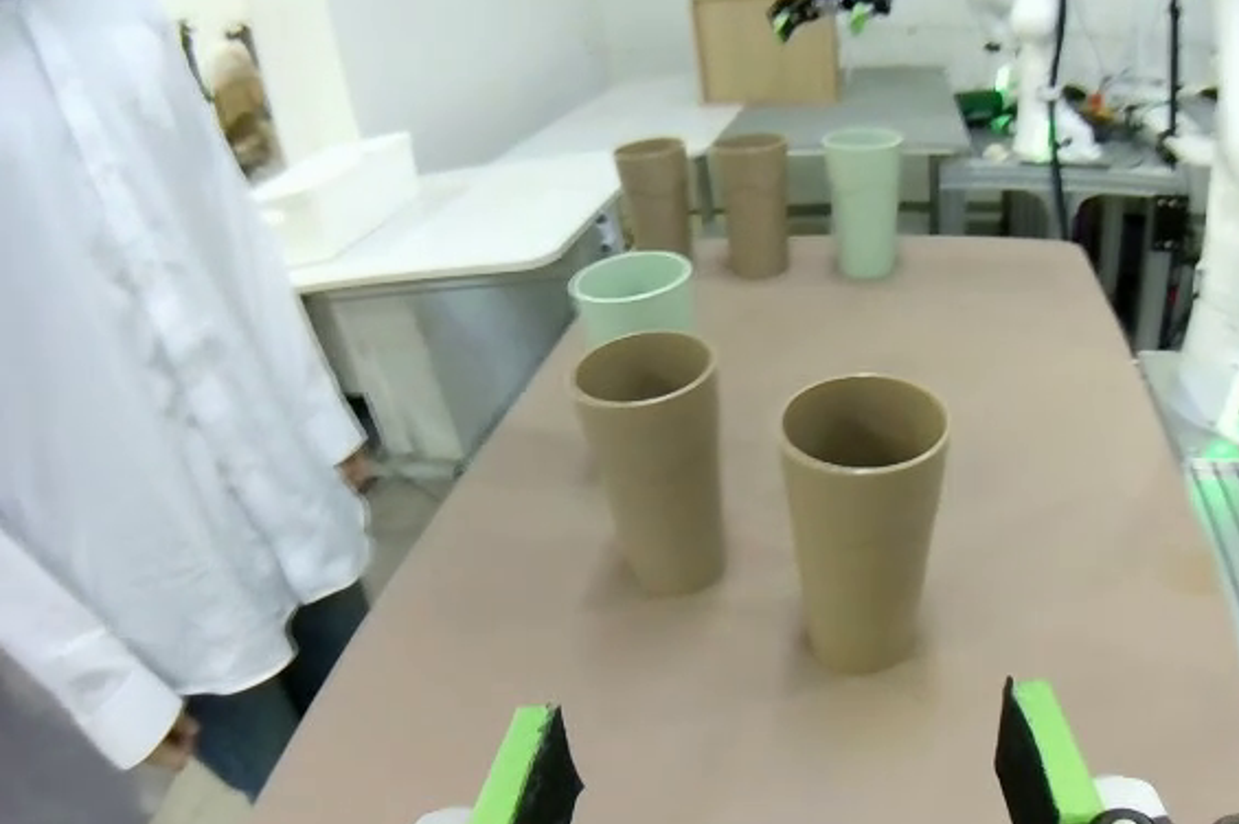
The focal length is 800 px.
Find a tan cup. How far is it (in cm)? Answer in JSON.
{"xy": [865, 435], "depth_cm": 43.9}
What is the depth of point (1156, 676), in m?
0.421
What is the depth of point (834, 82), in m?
2.076
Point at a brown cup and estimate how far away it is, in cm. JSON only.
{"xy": [753, 165], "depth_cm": 83.7}
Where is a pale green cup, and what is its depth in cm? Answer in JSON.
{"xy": [865, 156], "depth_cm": 79.6}
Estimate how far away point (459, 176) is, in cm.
164.2
